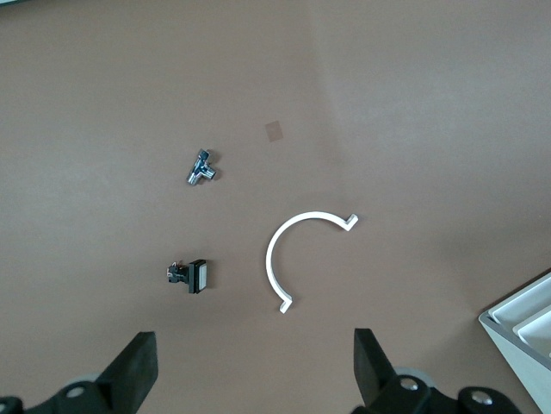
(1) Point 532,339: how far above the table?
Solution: Relative to the table, the height of point 532,339 is 8.8 cm.
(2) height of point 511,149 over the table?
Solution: Point 511,149 is 0.0 cm above the table.
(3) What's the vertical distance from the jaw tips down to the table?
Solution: To bring its tips level with the table, the hand must descend 39.5 cm.
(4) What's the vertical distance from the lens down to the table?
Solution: The camera is 55.4 cm above the table.
